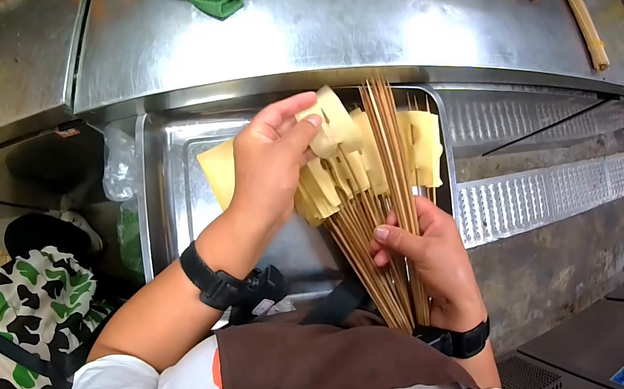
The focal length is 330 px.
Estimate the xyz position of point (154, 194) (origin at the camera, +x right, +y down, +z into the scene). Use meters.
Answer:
(-0.182, 0.000, 0.352)

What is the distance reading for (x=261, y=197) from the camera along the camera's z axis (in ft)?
0.86

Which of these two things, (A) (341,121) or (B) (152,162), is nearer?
(A) (341,121)

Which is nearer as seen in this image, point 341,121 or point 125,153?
point 341,121

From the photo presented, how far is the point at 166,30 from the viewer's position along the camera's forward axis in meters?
0.31

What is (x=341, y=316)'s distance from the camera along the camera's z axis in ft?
1.04

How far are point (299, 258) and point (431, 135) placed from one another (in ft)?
0.72

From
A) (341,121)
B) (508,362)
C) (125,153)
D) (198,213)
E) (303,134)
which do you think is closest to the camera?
(303,134)

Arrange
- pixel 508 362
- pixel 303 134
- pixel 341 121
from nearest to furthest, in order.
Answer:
pixel 303 134 < pixel 341 121 < pixel 508 362

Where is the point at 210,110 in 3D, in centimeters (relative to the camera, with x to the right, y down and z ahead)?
(-13.8, -11.5, 42.5)

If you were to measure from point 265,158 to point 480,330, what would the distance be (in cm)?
28.2

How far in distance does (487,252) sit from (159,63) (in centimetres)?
125.2

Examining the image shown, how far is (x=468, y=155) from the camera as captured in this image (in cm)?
120.0

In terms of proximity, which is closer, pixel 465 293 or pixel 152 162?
pixel 465 293

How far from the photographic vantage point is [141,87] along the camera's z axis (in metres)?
0.30

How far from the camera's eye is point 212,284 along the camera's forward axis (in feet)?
0.86

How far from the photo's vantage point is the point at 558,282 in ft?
3.92

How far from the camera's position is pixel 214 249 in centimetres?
26.3

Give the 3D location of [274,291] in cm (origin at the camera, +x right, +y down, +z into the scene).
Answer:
(-3.6, 9.4, 30.7)

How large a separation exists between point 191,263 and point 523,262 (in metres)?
1.39

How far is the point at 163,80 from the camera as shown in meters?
0.30

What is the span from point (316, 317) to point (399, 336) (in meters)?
0.09

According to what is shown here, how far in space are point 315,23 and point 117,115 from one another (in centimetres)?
27.0
